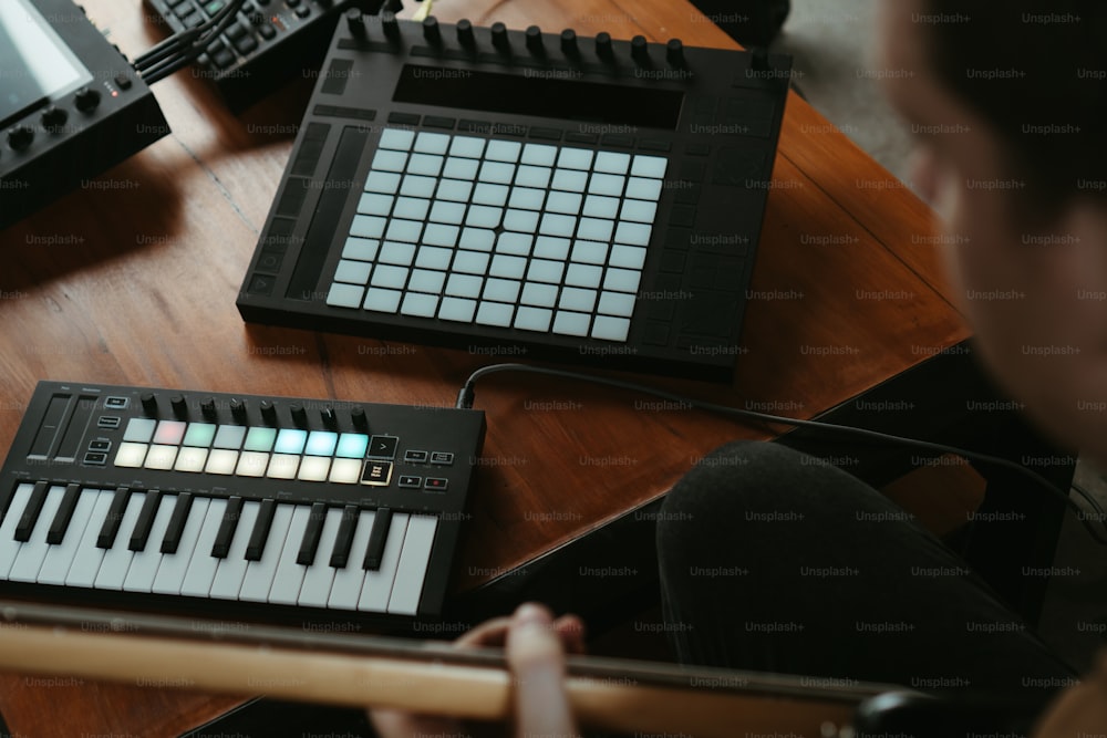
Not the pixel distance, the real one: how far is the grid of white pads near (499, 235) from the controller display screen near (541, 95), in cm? 14.7 centimeters
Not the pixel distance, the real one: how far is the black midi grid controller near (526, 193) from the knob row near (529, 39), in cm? 14.2 centimeters
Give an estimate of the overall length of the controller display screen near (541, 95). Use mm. 232 millimeters
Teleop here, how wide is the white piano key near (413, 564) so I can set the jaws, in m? 0.019 meters
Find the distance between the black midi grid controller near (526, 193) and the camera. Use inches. 47.4 inches
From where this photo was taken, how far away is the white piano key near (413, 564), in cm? 108.2 centimeters
